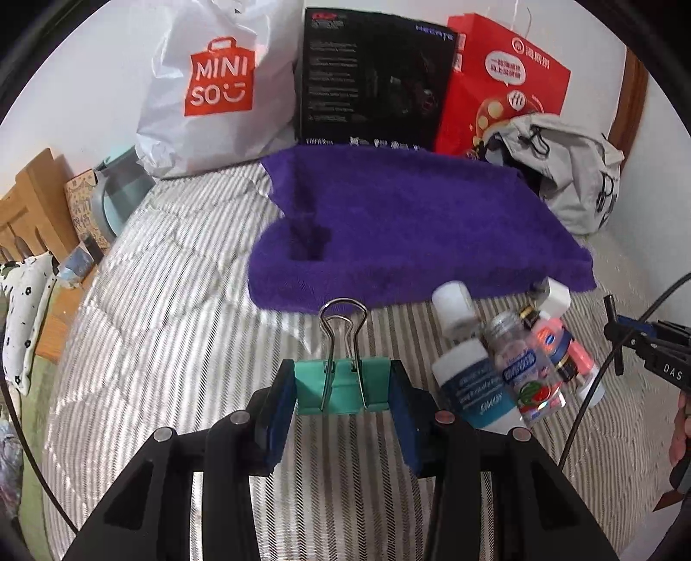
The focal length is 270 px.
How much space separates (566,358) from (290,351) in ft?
0.717

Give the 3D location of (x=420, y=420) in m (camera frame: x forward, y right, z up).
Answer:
(0.072, 0.024, -0.037)

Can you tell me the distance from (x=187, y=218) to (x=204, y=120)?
0.129m

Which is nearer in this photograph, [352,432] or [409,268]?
[352,432]

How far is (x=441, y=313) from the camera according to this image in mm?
173

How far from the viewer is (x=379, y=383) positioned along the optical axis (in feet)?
0.356

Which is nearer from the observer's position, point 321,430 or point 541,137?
point 321,430

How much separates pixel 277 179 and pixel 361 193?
0.303 ft

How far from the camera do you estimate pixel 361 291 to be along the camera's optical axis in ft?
0.571

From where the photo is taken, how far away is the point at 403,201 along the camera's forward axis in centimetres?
27.2

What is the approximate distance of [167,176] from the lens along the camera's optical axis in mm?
292

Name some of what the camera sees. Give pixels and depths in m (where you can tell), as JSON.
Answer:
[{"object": "white Miniso bag", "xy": [215, 86], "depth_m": 0.204}, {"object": "black box", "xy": [371, 82], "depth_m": 0.271}, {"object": "wooden headboard", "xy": [30, 202]}, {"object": "red paper bag", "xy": [505, 77]}, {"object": "teal binder clip", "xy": [340, 386], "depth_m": 0.109}, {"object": "purple towel", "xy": [410, 220], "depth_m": 0.251}]

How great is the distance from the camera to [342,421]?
14.2 centimetres

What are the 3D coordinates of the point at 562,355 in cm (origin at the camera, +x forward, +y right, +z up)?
(14.7, 17.0, -4.3)

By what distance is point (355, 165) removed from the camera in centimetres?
29.4

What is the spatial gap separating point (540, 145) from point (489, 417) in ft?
1.198

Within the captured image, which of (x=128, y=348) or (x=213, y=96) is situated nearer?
(x=128, y=348)

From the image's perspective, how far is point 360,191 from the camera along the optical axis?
0.910ft
